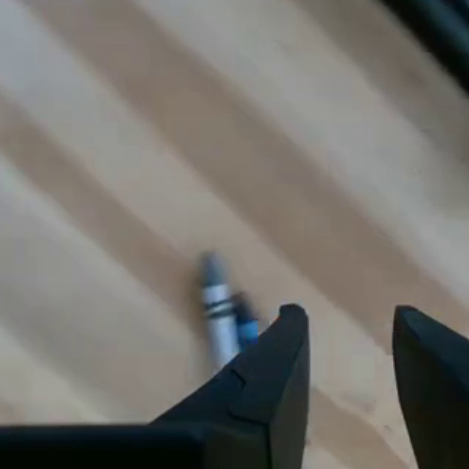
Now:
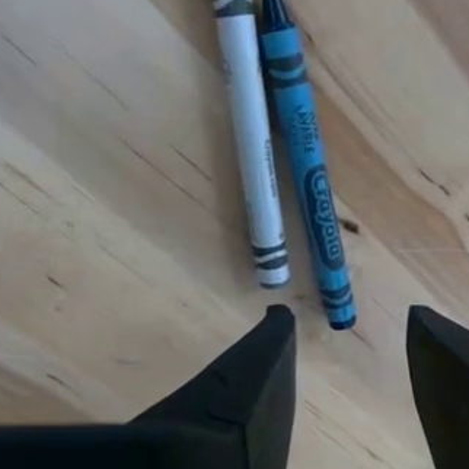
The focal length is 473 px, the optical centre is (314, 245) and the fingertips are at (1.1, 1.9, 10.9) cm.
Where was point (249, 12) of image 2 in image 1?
[231, 315]
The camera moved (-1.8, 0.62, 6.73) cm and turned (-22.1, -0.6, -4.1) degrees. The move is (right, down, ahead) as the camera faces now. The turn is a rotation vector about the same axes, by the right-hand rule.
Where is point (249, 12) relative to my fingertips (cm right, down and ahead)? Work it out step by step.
Match in image 1: (231, 315)
Lens distortion: small
With the camera's turn undone = (231, 315) rotated by (22.1, 0.6, 4.1) degrees = (236, 124)
Shift in y = 124 - 12 = 112 px
Pixels from centre = 124 - 245 = -121 px
Depth = (focal length * move down - pixels from centre * move ahead) / shift = (473 * 0.62 - (-121) * 6.73) / 112 = (293.26 - (-814.33)) / 112 = 1107.59 / 112 = 9.9 cm
Right of the camera = (x - centre x) * depth / focal length = (249 - 314) * 9.9 / 473 = -1.4 cm
Down from the camera = (y - centre y) * depth / focal length = (12 - 245) * 9.9 / 473 = -4.9 cm
From the fingertips = (right, down, depth) - fingertips = (-1.4, -4.9, 9.9) - (1.1, 1.9, 10.9) = (-2.5, -6.8, -1.0) cm
Between the fingers? no
